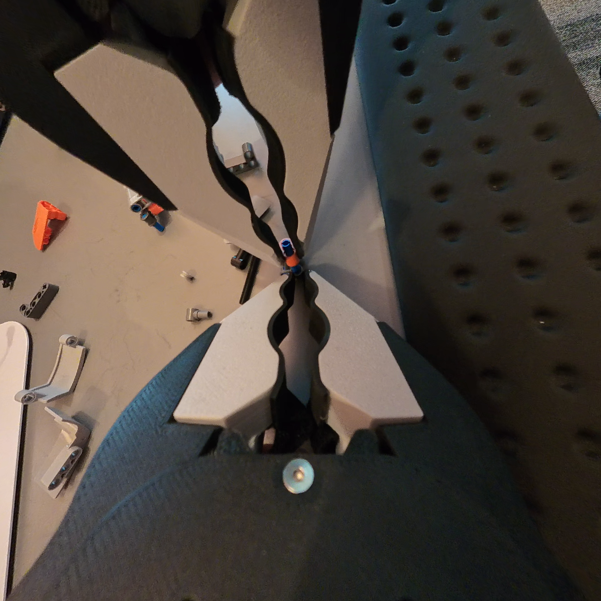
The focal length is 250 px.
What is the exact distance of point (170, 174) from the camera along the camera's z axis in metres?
0.080

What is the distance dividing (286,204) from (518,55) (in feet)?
0.489

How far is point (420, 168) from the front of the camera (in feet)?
0.428

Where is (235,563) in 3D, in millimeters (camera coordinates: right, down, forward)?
(-10, 41, 39)

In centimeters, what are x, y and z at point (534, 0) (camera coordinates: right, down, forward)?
(12.8, -16.4, 13.8)

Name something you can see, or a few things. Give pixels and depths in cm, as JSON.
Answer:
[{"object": "orange block", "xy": [43, 222], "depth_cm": 22.0}, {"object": "grey table", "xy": [123, 279], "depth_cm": 19.5}, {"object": "dark grey beam", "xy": [39, 300], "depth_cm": 20.3}, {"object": "orange bush", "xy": [291, 258], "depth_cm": 13.8}, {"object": "dark perforated panel", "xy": [487, 195], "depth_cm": 11.8}]

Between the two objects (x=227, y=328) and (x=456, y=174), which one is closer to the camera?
(x=227, y=328)

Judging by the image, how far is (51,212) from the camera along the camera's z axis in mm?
220

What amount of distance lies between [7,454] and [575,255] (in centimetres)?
34.9

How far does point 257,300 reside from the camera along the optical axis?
0.107 meters

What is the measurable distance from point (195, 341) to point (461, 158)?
14.9 cm

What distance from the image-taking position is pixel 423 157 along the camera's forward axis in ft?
0.435

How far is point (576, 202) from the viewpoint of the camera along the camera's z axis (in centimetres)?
10.7

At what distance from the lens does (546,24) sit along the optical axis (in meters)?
0.132

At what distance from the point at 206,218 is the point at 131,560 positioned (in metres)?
0.092

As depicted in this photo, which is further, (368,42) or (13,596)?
(368,42)

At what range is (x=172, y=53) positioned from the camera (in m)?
0.064

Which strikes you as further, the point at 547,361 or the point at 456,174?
the point at 456,174
